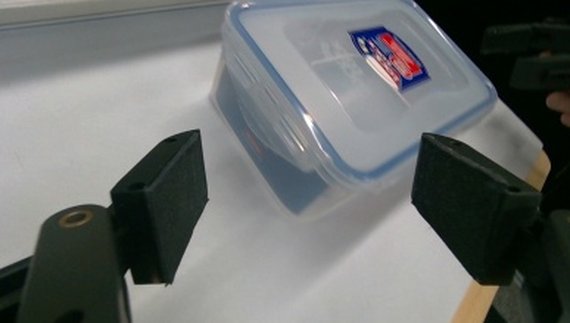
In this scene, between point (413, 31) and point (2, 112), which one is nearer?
point (2, 112)

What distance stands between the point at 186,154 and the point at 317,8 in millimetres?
148

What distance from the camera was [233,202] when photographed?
17.9 centimetres

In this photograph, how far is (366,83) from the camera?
0.177m

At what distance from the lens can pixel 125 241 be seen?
0.073m

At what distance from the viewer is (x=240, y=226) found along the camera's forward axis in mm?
174

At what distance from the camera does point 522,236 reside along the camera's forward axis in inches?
2.86

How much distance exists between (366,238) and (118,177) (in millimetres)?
147

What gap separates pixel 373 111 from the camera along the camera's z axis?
16.8 cm

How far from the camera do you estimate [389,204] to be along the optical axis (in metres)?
0.227

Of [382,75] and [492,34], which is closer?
[382,75]

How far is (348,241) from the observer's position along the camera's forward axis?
0.643ft

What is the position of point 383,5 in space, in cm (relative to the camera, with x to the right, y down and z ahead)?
(7.4, -11.7, 23.7)

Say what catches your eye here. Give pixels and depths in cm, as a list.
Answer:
- container (345, 80): 17.1 cm

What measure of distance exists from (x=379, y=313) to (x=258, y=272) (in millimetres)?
74

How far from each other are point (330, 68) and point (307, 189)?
0.066 meters

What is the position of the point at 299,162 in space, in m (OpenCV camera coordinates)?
(0.007, 0.001, 0.155)

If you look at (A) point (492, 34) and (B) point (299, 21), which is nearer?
(B) point (299, 21)
